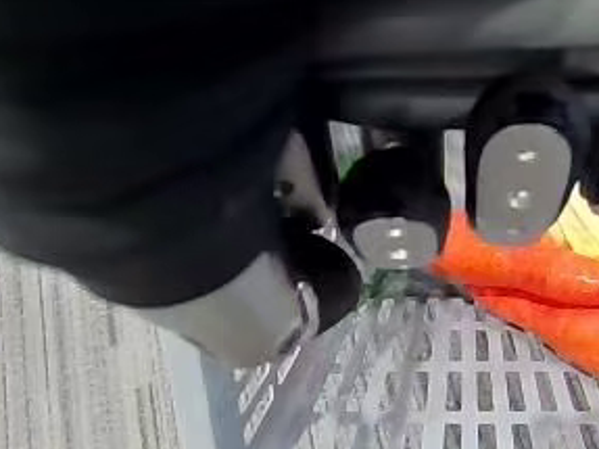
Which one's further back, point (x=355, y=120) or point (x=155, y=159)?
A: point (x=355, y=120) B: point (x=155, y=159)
A
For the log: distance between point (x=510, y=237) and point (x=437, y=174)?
0.6 in.
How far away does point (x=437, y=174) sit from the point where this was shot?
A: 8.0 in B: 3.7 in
B
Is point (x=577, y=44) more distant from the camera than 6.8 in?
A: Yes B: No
B
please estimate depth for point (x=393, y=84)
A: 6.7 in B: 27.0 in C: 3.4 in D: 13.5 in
C
